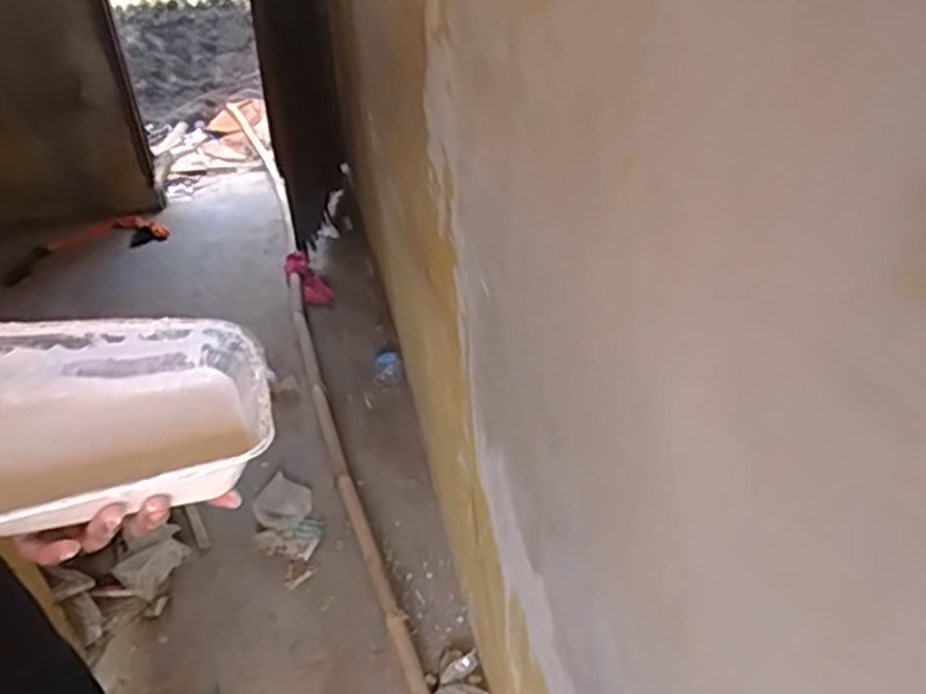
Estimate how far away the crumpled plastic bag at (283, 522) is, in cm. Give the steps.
Endpoints: (282, 471), (282, 558)
Actual size ~ 20.4 cm
Size in the image = 558 - 471 = 87 px
Focal length ~ 730 px
Distance = focal length * actual size / size in the image = 730 * 20.4 / 87 = 171.2 cm
